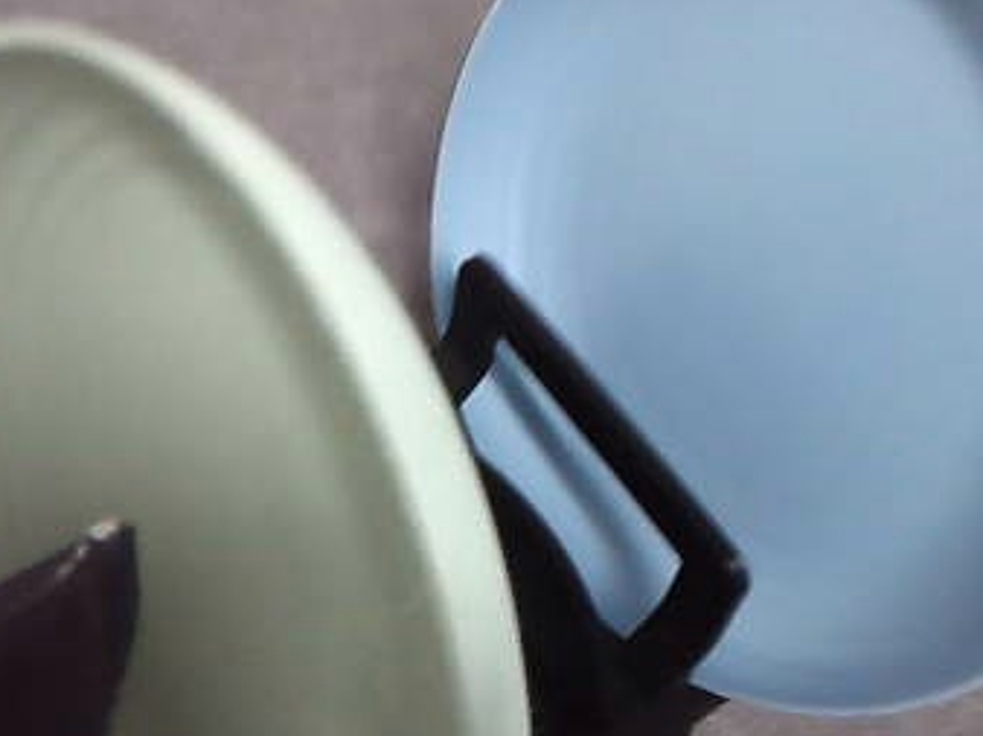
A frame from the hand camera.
Query: Fingertips to the rack prong at (x=635, y=455): how far?
Result: Approximately 6.8 in
Query: From the wrist camera, does the blue plate at (x=830, y=266) show up left or right of the gripper?
Result: Right
Query: what depth is the blue plate at (x=830, y=266) at
Result: Approximately 12.3 in
Query: Along the approach direction, how far must the gripper still advance to reach the green plate at (x=175, y=501)?
Result: Approximately 3.5 in
Query: What left-right shift would put the TCP in line with the green plate at (x=175, y=501)?
Result: 2.8 in left
